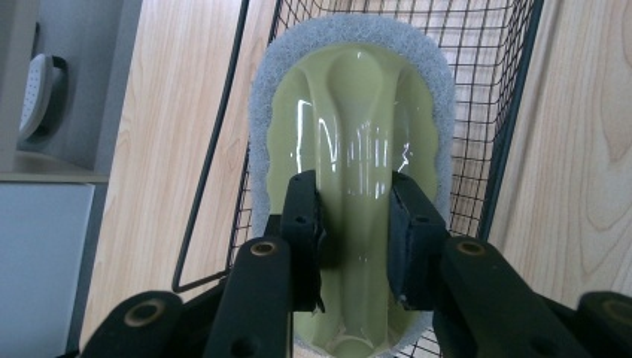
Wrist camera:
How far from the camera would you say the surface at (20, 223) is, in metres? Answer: 1.129 metres
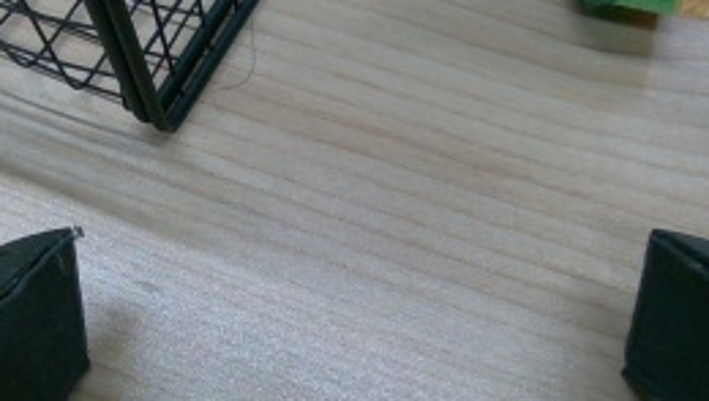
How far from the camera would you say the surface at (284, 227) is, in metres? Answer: 0.108 metres
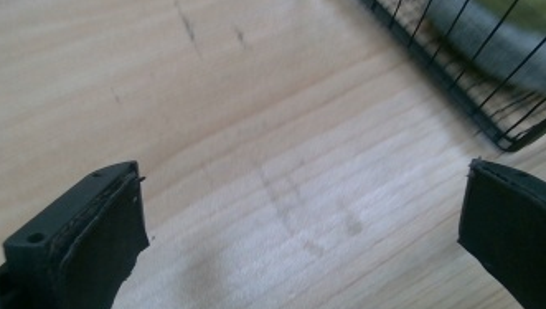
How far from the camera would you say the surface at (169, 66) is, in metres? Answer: 0.164 metres
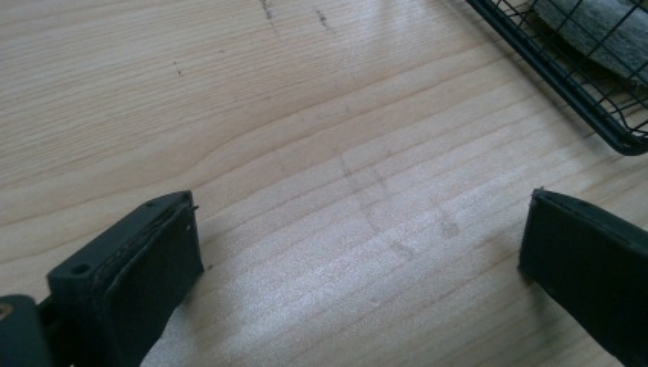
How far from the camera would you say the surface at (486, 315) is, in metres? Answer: 0.090 metres
